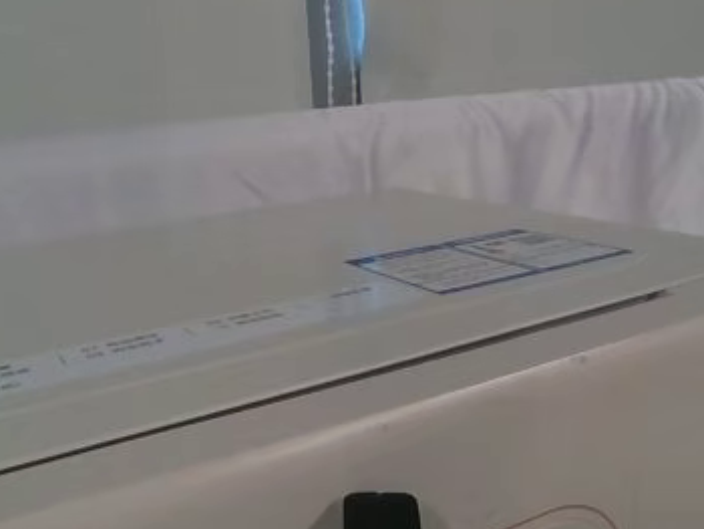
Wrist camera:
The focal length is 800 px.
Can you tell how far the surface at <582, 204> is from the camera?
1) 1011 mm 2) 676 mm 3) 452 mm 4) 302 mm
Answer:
2
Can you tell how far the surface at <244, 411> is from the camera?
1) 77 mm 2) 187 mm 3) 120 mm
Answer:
2
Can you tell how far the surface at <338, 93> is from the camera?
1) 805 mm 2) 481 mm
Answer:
1
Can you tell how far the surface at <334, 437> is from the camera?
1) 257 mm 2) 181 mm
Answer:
2
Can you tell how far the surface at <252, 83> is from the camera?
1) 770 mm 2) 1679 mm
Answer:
1
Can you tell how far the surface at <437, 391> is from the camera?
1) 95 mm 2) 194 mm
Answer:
2
